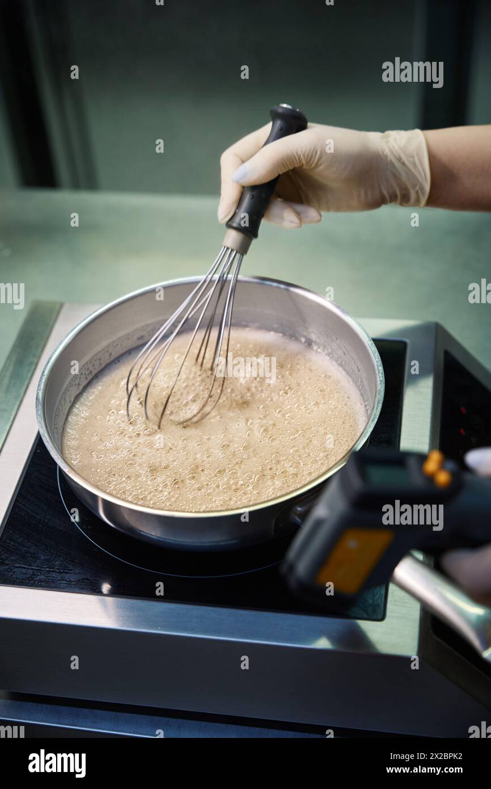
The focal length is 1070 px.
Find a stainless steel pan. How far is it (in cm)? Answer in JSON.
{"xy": [135, 332], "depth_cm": 82.6}
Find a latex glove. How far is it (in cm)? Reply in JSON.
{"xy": [327, 172], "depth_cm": 83.9}
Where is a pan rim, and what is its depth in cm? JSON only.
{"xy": [206, 513], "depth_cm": 63.6}
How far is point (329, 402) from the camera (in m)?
0.78
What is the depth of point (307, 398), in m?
0.79
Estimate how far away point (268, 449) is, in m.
0.74
